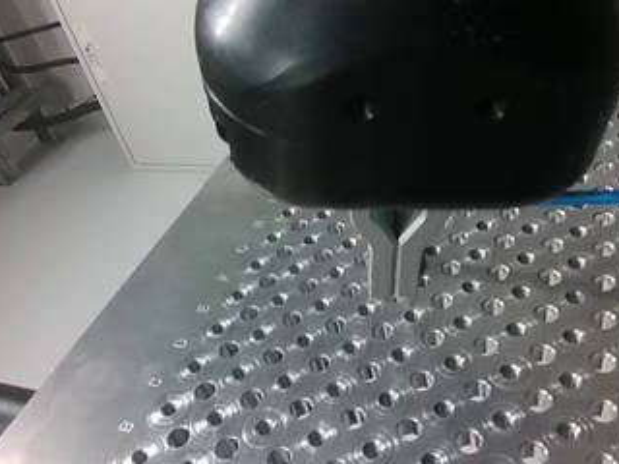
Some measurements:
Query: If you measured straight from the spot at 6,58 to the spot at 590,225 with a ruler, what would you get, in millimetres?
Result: 2086
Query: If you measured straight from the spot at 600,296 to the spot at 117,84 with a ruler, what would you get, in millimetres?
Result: 1585
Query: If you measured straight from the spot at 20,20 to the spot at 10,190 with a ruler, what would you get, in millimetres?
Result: 524
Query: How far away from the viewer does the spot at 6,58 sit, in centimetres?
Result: 195.3
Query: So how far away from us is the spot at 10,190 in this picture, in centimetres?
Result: 193.4
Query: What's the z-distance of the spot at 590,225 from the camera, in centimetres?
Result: 25.3
